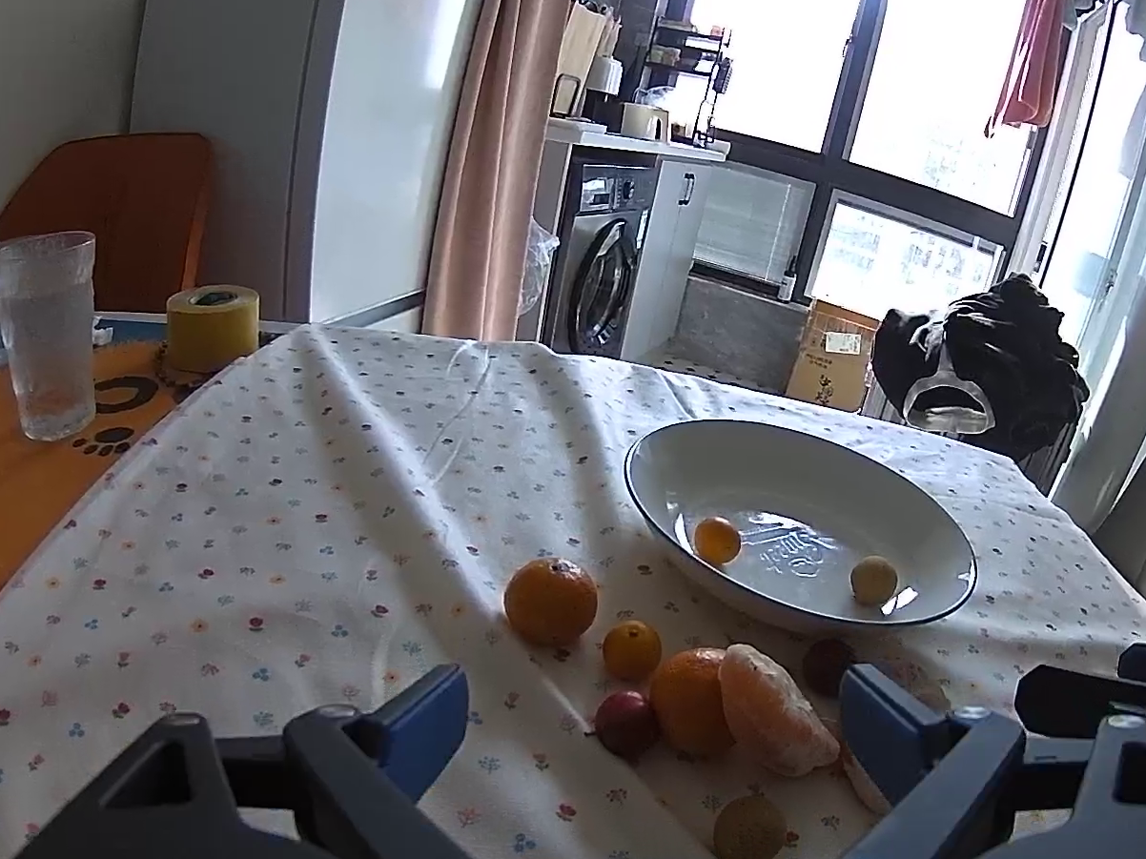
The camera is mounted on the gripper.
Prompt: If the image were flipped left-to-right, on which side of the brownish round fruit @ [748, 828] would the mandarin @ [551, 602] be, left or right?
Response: right

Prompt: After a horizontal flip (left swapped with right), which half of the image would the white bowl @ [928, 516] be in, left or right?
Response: left

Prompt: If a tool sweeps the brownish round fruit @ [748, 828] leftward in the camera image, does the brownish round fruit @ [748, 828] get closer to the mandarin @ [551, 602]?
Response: yes

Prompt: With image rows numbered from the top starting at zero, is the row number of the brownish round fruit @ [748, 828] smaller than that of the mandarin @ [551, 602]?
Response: no

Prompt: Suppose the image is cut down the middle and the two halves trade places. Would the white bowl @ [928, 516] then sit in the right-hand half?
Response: no

